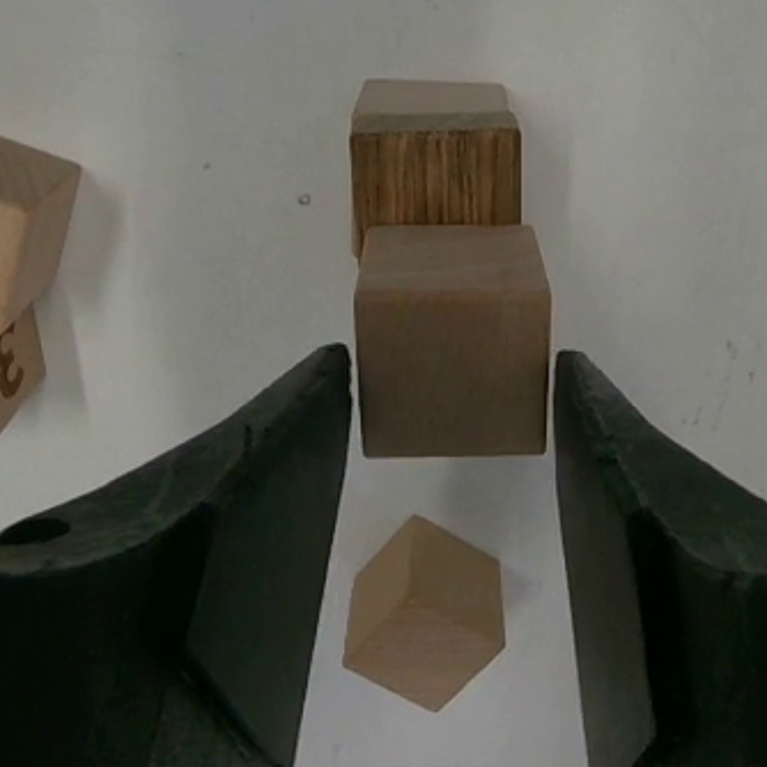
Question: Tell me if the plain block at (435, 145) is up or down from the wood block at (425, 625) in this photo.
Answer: up

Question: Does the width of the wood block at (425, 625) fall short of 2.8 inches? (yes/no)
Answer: yes

